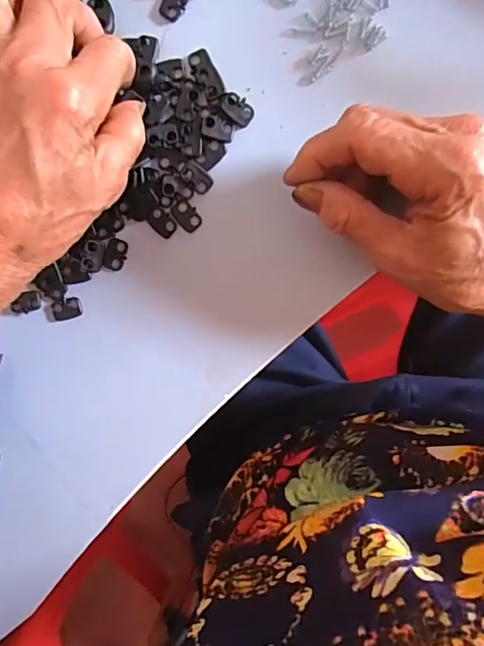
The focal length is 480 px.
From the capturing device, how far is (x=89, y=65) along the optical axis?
203 mm

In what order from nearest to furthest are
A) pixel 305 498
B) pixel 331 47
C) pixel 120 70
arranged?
pixel 120 70 < pixel 331 47 < pixel 305 498

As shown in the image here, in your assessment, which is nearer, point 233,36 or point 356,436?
point 233,36

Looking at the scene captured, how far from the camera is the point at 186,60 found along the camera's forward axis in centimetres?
26.6

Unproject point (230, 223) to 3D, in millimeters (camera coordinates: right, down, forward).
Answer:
(-7, -57, 277)

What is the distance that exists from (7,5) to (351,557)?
300 millimetres

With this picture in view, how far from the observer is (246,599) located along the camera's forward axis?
0.26m

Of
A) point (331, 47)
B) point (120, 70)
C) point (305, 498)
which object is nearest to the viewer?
point (120, 70)

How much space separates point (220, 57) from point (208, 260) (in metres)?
0.11

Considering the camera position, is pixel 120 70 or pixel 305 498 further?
pixel 305 498

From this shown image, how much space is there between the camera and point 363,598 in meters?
0.22

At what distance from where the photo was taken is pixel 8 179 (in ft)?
0.63

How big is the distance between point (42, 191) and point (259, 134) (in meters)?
0.13

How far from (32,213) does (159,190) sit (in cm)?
8.9

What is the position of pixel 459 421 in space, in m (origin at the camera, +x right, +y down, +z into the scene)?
(0.167, 0.076, 0.368)

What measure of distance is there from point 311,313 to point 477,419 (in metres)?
0.18

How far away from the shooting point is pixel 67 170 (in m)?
0.20

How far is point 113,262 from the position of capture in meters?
0.28

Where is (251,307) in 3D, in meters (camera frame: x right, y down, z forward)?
(0.006, -0.009, 0.282)

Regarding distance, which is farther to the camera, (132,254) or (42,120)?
(132,254)

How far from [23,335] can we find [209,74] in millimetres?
185

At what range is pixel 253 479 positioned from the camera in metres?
0.38

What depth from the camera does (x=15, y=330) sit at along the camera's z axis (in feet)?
0.95
